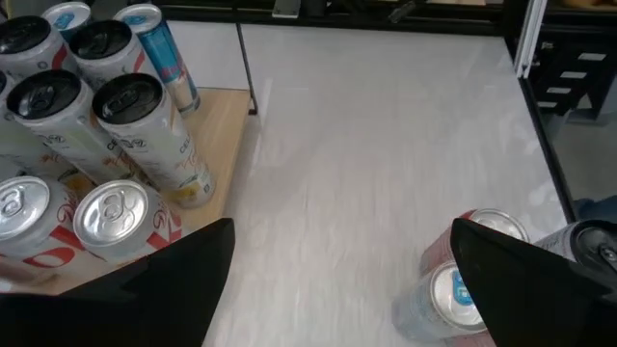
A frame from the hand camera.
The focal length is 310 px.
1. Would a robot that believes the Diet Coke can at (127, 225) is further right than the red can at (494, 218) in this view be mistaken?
yes
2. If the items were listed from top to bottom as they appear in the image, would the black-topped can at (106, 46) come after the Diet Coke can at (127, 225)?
no
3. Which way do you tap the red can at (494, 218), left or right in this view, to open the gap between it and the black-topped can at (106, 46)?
right
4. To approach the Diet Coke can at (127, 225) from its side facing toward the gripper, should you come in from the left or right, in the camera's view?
right
